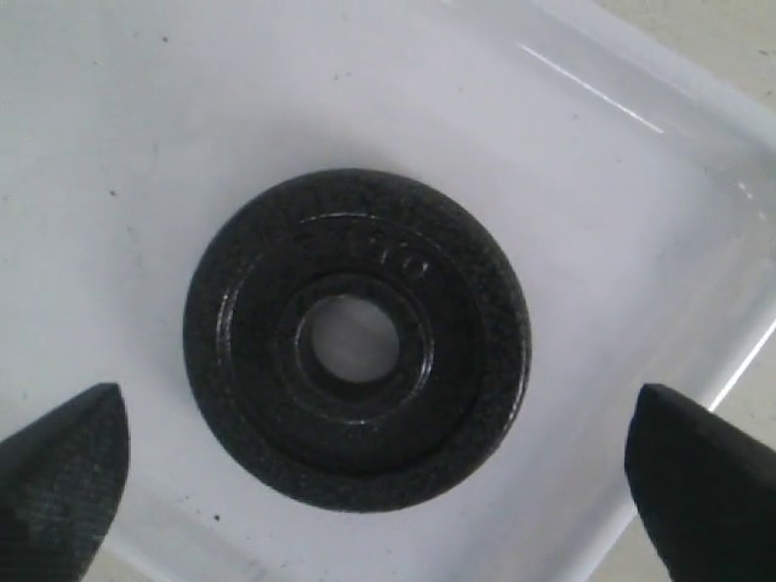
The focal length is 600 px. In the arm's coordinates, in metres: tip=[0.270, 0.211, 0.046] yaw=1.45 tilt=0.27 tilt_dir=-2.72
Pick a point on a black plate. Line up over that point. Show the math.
Black plate: at (354, 341)
Spot straight below the gripper: (401, 368)
Error right in the image ~ -0.015 m
Error up in the image ~ 0.004 m
Image right, in the arm's axes = (cos(yaw), sin(yaw)) = (cos(1.45), sin(1.45)) = (0.121, 0.993)
Image up, in the arm's axes = (-sin(yaw), cos(yaw)) = (-0.993, 0.121)
Move = error right * image right + error up * image up = -0.015 * (0.121, 0.993) + 0.004 * (-0.993, 0.121) = (-0.006, -0.014) m
Target = tip + move = (0.270, 0.211) + (-0.006, -0.014) = (0.264, 0.197) m
Distance to move = sqrt((-0.006)**2 + (-0.014)**2) = 0.015 m
Already lined up (within 0.02 m)? 0.015 < 0.02, so yes
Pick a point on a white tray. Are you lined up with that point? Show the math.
White tray: at (147, 135)
Spot straight below the gripper: (401, 368)
Error right in the image ~ -0.078 m
Error up in the image ~ 0.061 m
Image right, in the arm's axes = (cos(yaw), sin(yaw)) = (cos(1.45), sin(1.45)) = (0.121, 0.993)
Image up, in the arm's axes = (-sin(yaw), cos(yaw)) = (-0.993, 0.121)
Move = error right * image right + error up * image up = -0.078 * (0.121, 0.993) + 0.061 * (-0.993, 0.121) = (-0.070, -0.070) m
Target = tip + move = (0.270, 0.211) + (-0.070, -0.070) = (0.200, 0.141) m
Distance to move = sqrt((-0.070)**2 + (-0.070)**2) = 0.099 m
Lined up (within 0.02 m)? 0.099 >= 0.02, so no
